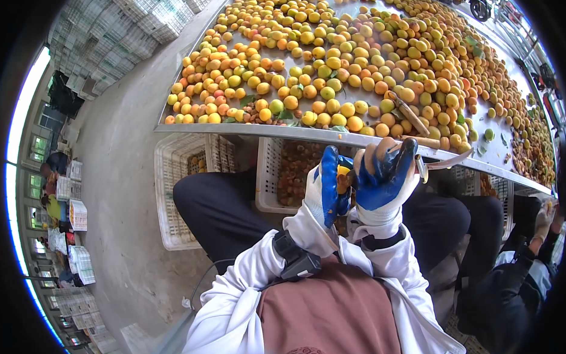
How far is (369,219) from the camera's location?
0.245m

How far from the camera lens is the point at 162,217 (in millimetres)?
703

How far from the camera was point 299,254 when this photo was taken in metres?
0.282

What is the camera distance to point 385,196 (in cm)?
20.7

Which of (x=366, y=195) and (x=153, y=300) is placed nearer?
(x=366, y=195)

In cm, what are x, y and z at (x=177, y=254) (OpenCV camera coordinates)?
(-65.4, 47.8, 93.7)

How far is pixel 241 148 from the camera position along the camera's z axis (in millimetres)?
934

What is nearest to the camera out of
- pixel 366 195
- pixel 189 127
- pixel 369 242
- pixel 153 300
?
pixel 366 195

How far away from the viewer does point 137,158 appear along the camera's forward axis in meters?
1.137

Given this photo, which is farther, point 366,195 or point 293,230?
point 293,230

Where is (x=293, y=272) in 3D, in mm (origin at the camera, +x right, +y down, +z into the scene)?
(16, 157, 276)

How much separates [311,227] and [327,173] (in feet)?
0.282

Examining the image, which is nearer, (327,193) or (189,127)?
(327,193)

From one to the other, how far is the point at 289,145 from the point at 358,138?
0.514 meters

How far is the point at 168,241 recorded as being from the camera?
690mm

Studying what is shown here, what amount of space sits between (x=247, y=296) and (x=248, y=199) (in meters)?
0.364

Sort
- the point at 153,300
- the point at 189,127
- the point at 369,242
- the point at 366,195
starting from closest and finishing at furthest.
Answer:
1. the point at 366,195
2. the point at 369,242
3. the point at 189,127
4. the point at 153,300

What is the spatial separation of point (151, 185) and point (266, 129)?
3.586 feet

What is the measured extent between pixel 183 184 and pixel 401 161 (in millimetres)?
449

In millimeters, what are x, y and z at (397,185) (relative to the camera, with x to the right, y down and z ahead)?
(134, 11, 187)

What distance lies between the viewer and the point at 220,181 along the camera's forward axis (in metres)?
0.490

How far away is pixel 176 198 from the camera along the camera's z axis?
41.0 centimetres

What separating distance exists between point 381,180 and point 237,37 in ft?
2.591
